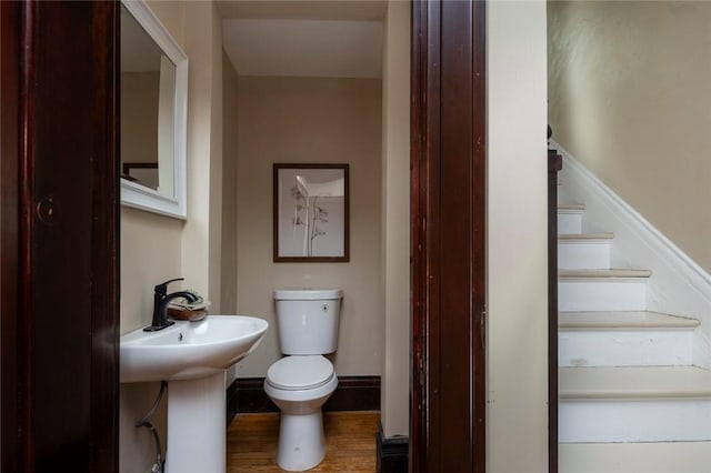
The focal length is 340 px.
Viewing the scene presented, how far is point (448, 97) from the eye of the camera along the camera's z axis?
69cm

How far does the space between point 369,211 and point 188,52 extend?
1372mm

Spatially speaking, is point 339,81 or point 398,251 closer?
point 398,251

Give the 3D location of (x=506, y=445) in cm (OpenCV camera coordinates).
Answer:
(31, 42, 68)

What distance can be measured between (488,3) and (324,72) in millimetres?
1806

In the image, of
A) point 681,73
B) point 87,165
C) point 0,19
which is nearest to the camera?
point 0,19

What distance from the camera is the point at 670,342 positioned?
124 cm

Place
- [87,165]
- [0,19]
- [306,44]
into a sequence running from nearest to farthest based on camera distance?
[0,19], [87,165], [306,44]

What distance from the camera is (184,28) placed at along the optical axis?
1529 millimetres

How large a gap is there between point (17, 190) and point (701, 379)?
1807 mm

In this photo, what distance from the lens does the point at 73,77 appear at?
511mm

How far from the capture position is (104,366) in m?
0.56

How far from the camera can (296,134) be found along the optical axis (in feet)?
7.73

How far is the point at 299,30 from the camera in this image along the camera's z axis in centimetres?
187

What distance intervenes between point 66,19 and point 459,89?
668 mm

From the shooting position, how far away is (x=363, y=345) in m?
2.34

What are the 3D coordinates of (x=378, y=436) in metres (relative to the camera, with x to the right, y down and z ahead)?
(0.11, 0.99, 1.67)

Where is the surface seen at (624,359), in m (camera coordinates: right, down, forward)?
(0.97, 0.44, 1.21)

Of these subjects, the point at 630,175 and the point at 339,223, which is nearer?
the point at 630,175

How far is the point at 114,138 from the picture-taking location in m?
0.59

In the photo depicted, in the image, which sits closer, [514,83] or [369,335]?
[514,83]

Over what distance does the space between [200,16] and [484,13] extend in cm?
140

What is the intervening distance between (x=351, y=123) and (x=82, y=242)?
80.8 inches
